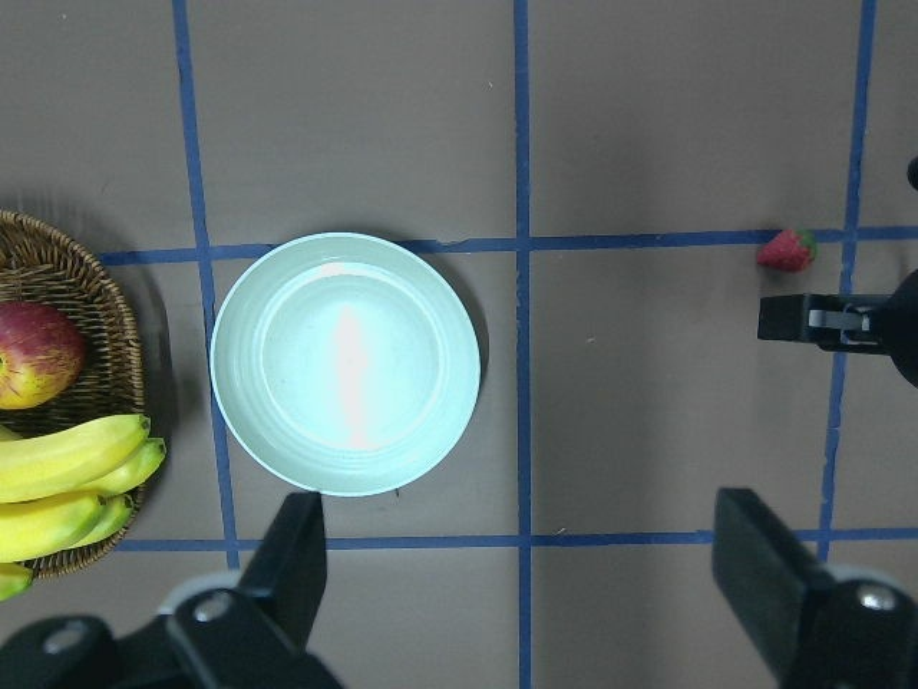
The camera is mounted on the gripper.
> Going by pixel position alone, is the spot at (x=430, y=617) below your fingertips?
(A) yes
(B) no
(A) yes
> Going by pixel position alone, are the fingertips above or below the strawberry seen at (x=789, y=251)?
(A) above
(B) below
(B) below
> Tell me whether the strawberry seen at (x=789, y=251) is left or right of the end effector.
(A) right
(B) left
(A) right
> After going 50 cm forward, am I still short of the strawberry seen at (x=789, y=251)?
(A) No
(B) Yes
(A) No
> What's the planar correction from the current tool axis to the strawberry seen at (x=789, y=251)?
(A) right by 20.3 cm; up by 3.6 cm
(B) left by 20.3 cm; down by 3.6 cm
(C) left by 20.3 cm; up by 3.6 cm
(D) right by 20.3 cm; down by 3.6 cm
(A) right by 20.3 cm; up by 3.6 cm
